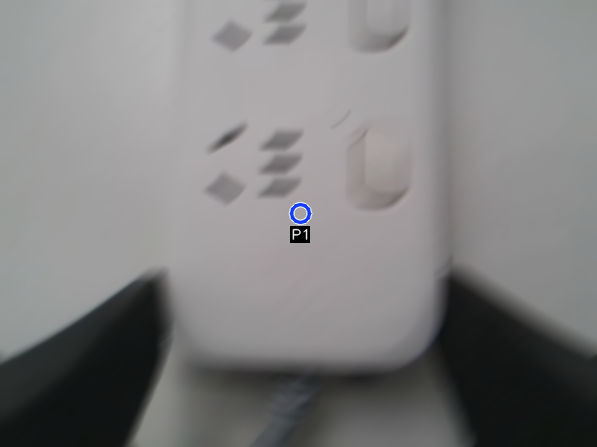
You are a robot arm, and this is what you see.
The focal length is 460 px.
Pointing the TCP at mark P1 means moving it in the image up.
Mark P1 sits 4.4 inches from the camera.
